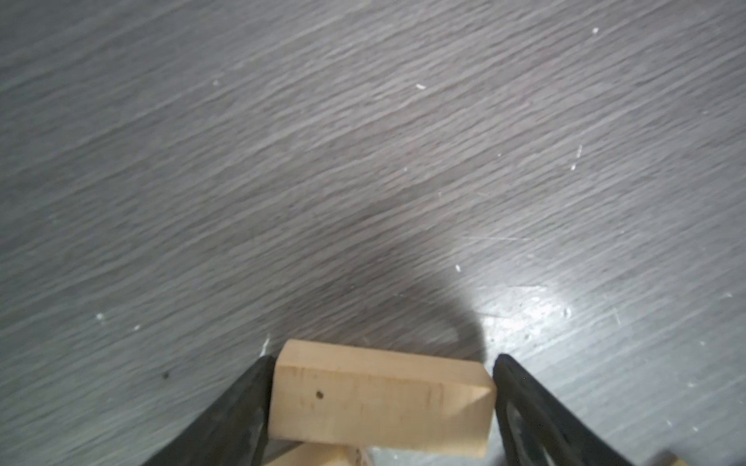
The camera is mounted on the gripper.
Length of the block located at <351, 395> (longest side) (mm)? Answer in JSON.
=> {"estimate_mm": 70}
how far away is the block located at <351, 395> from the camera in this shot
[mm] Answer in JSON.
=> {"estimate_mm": 81}
